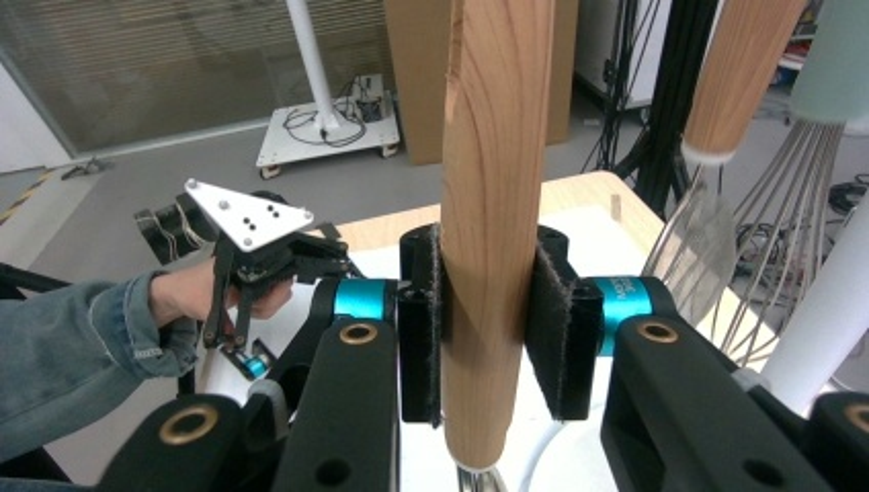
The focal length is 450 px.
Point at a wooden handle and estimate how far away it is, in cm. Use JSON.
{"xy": [503, 27], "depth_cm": 7.2}
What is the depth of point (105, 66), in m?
2.26
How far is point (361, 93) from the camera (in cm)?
224.3
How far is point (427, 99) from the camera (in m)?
1.84
